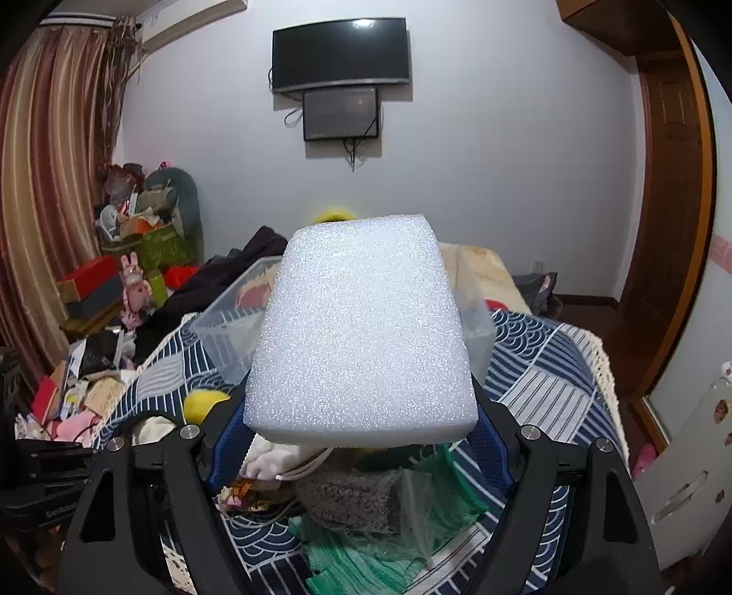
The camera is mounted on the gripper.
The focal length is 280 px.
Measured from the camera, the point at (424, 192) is 4.6 feet away.
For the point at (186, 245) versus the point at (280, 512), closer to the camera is the point at (280, 512).
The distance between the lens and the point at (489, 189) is 4.4 feet.
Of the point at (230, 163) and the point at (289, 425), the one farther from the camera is the point at (230, 163).
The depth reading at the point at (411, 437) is 0.3 feet.
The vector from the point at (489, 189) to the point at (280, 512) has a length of 5.3 feet.
